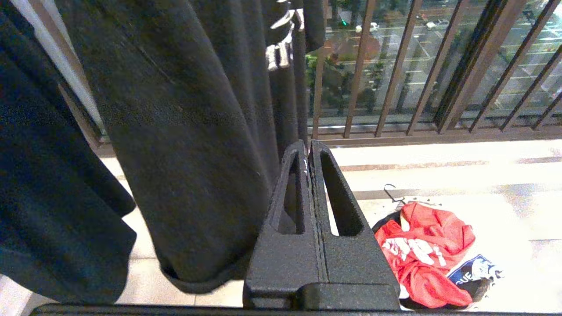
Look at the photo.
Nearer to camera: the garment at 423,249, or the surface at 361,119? the garment at 423,249
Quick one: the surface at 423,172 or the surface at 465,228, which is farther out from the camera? the surface at 423,172
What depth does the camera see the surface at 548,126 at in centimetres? around 113.5 cm
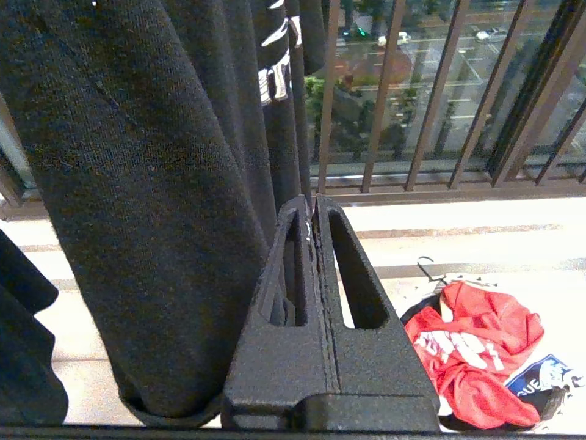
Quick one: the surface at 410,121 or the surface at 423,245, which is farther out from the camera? the surface at 423,245
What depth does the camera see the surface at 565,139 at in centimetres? around 105.6 cm
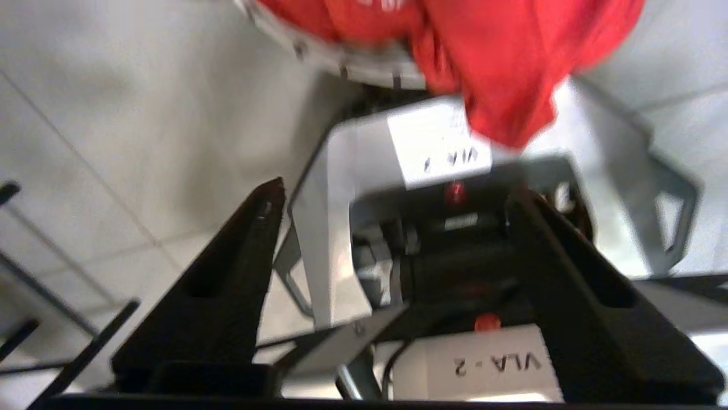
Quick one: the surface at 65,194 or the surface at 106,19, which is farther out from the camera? the surface at 65,194
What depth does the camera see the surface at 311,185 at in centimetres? around 46.7 cm
